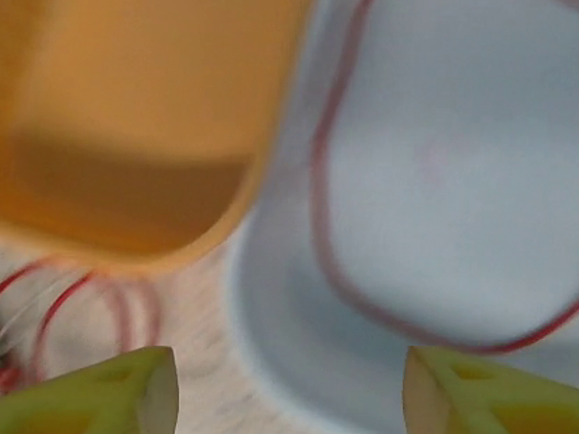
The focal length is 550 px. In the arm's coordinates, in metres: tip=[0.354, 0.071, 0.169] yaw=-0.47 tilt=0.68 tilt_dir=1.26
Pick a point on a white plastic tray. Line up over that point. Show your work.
White plastic tray: at (490, 153)
Spot straight below the gripper: (333, 322)
Error right in the picture ≈ 0.073 m
Error up in the picture ≈ 0.073 m
Picture right, in the arm's axes = (cos(yaw), sin(yaw)) = (cos(-0.47), sin(-0.47)) = (0.892, -0.453)
Picture up, in the arm's axes = (-sin(yaw), cos(yaw)) = (0.453, 0.892)
Move = error right × picture right + error up × picture up = 0.073 × (0.892, -0.453) + 0.073 × (0.453, 0.892) = (0.098, 0.032) m
Target = tip + move = (0.354, 0.071) + (0.098, 0.032) = (0.452, 0.103) m
Distance to move = √(0.098² + 0.032²) = 0.103 m
Lined up before the move (within 0.02 m)? 0.103 ≥ 0.02, so no
